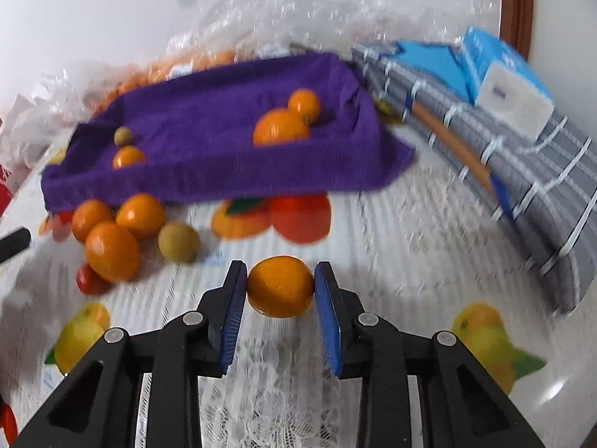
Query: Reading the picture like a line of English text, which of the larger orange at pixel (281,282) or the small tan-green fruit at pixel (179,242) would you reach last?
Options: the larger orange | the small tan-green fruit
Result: the larger orange
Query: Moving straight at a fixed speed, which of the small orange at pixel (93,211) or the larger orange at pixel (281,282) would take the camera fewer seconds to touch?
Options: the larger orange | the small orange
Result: the larger orange
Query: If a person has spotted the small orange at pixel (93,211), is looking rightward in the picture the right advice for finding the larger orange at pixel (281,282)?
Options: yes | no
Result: yes
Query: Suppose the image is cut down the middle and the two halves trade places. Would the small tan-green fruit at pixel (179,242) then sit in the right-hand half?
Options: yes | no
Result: yes
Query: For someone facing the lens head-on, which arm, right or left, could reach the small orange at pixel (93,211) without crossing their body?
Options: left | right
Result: right
